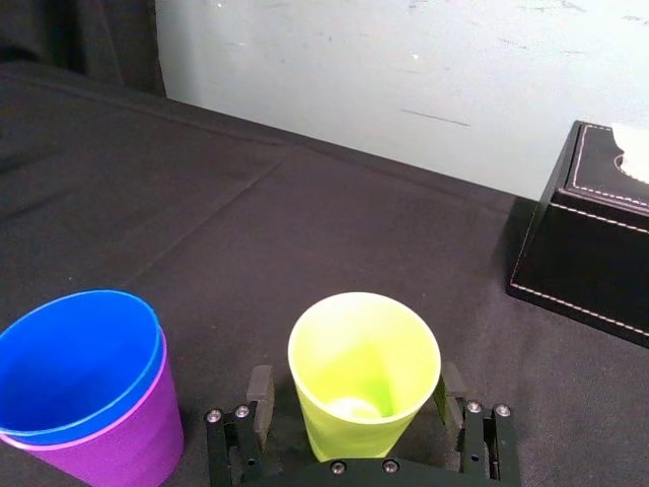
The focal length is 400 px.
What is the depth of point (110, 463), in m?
0.155
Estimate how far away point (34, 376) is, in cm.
16.7
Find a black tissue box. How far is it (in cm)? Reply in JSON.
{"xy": [582, 266], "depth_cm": 26.1}
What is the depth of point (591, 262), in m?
0.256
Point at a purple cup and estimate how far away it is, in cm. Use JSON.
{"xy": [136, 451], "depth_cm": 16.2}
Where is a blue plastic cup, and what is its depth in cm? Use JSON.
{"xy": [82, 357], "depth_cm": 18.6}
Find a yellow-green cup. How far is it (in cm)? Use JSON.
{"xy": [363, 355], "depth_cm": 20.7}
